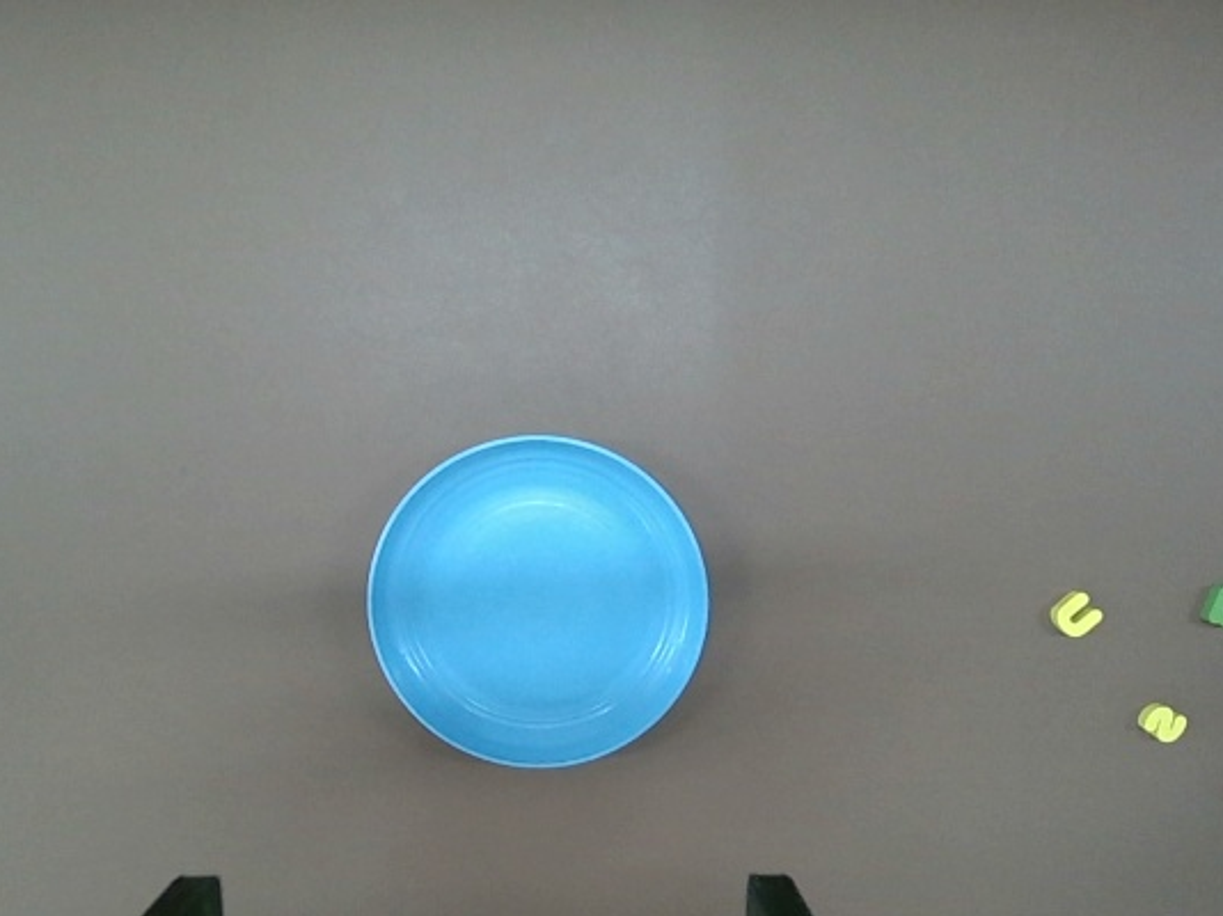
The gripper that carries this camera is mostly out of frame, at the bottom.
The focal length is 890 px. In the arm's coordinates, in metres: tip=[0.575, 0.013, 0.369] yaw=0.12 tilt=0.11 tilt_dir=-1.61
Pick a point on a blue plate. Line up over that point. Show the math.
Blue plate: at (539, 589)
Going straight down, the gripper lands at: (536, 542)
Gap right in the picture ≈ 0.002 m
Gap up in the picture ≈ -0.028 m
Picture right, in the arm's axes = (cos(yaw), sin(yaw)) = (cos(0.12), sin(0.12)) = (0.993, 0.120)
Picture up, in the arm's axes = (-sin(yaw), cos(yaw)) = (-0.120, 0.993)
Move = gap right · picture right + gap up · picture up = 0.002 · (0.993, 0.120) + (-0.028) · (-0.120, 0.993) = (0.005, -0.028) m
Goal = tip + move = (0.575, 0.013) + (0.005, -0.028) = (0.580, -0.015) m
Distance to move = √(0.005² + (-0.028)²) = 0.028 m
Lined up before moving (within 0.02 m)? 0.028 ≥ 0.02, so no
